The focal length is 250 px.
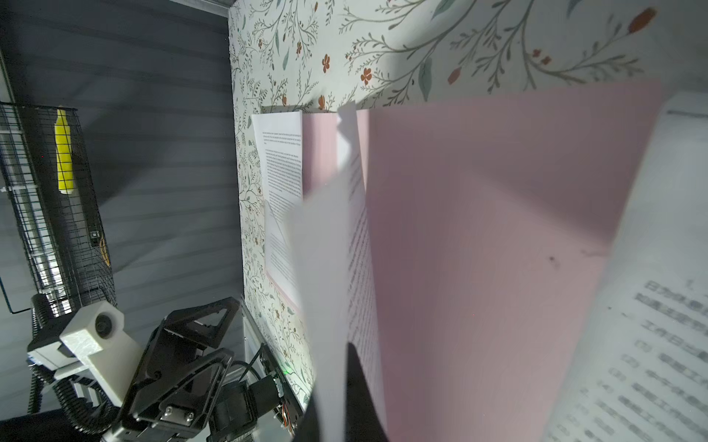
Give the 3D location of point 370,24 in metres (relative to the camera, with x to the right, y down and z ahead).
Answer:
(0.026, -0.164, 0.227)

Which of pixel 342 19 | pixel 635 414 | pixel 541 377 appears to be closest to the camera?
pixel 635 414

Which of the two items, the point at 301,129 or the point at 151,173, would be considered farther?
the point at 151,173

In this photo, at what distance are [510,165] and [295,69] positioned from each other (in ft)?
0.99

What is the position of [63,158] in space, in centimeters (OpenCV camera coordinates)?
(-42.1, -8.1, 37.4)

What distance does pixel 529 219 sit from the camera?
146 millimetres

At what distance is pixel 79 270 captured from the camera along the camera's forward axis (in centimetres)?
53.0

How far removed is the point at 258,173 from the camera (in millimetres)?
519

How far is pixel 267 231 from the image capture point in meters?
0.51

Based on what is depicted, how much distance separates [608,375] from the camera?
0.13m

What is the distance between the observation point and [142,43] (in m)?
0.51

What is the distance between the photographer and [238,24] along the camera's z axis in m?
0.49

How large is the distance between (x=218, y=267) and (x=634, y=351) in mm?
791

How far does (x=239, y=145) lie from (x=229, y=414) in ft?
1.74

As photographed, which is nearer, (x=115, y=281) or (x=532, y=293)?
(x=532, y=293)

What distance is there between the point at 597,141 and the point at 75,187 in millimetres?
610

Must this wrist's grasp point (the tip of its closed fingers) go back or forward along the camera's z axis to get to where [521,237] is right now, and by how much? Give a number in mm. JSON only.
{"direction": "forward", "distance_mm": 56}

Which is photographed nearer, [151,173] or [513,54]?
[513,54]

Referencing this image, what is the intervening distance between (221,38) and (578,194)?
2.360 ft

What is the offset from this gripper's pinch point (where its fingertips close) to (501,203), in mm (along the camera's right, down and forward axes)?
(102, -58, 62)

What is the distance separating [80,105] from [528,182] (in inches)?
28.32

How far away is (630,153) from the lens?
113mm

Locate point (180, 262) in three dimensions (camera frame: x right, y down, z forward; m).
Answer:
(-0.428, 0.118, 0.662)

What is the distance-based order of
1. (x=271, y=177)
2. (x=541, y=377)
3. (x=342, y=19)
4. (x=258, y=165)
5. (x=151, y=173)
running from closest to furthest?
1. (x=541, y=377)
2. (x=342, y=19)
3. (x=271, y=177)
4. (x=258, y=165)
5. (x=151, y=173)

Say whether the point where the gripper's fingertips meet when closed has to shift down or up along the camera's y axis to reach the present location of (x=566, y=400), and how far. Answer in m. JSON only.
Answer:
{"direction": "down", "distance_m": 0.050}

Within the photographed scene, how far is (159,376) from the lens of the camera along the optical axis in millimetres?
239

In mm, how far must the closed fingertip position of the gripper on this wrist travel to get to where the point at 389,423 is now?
248
